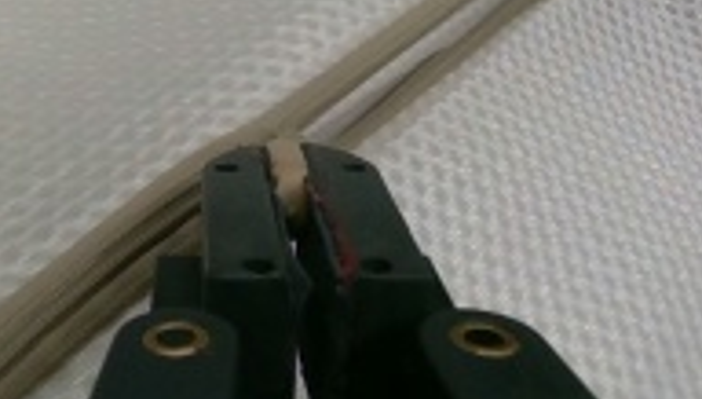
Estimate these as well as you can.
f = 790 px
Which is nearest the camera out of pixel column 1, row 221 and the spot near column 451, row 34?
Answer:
When pixel column 1, row 221 and the spot near column 451, row 34 are compared by distance to the camera, the closer is pixel column 1, row 221.
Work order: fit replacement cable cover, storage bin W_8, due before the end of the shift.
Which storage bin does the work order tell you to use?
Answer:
Bin W_8
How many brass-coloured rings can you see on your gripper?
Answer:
There are two brass-coloured rings on your gripper.
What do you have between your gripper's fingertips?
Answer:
You have a bit of beige material pinched between your fingertips.
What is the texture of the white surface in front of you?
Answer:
The white surface has a bumpy, dimpled texture that repeats all over.
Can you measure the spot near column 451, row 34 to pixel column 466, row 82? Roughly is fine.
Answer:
Measured point to point, the spot near column 451, row 34 and pixel column 466, row 82 are 0.01m apart.
